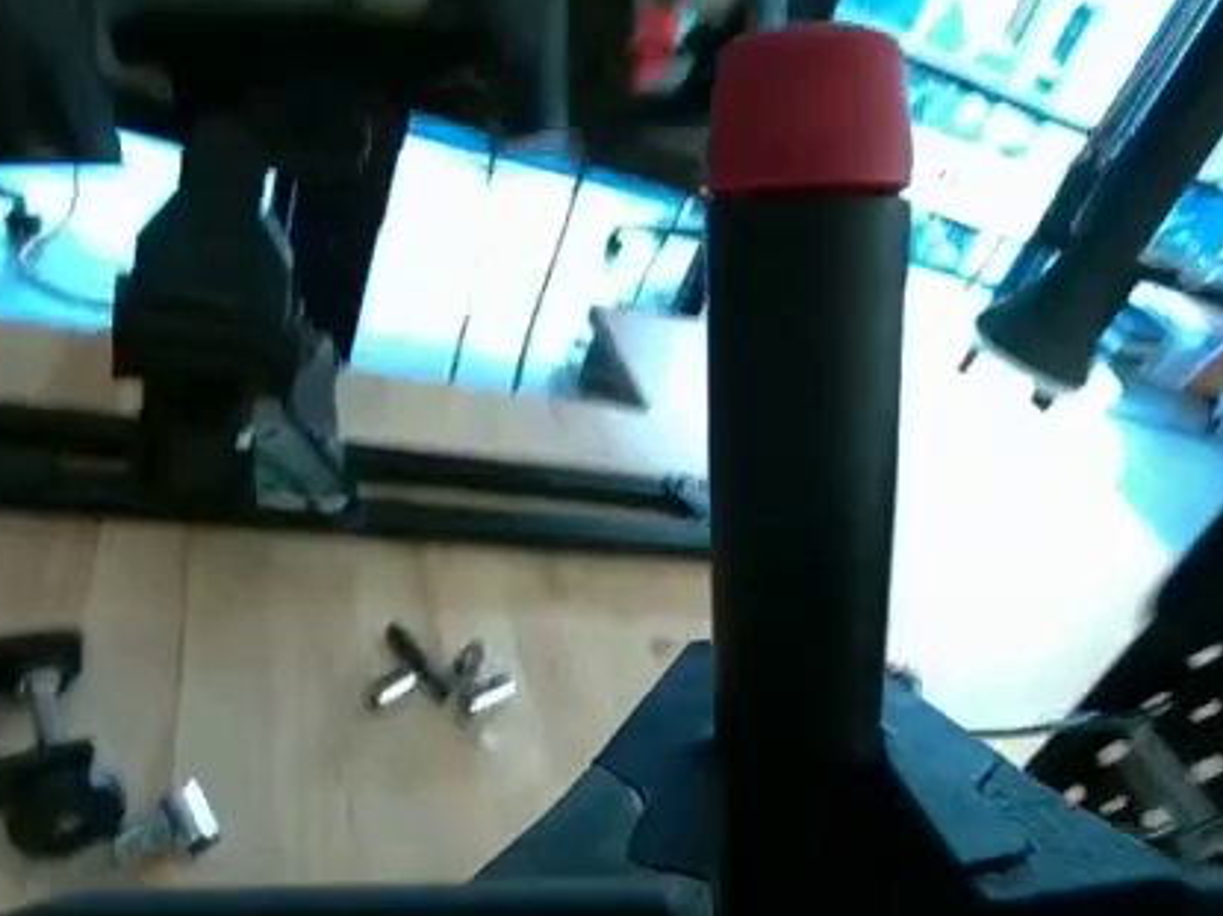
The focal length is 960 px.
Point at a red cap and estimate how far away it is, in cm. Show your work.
Pixel: (811, 122)
Edges: (713, 109), (905, 106)
Span in the image = √((905 − 713)² + (109 − 106)²) = 192 px
Real span ≈ 1.4 cm
Depth = focal length × real span / span in the image = 960 × 1.4 / 192 = 7.0 cm
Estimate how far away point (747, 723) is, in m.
0.08
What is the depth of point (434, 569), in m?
0.58
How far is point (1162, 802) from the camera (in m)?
0.30
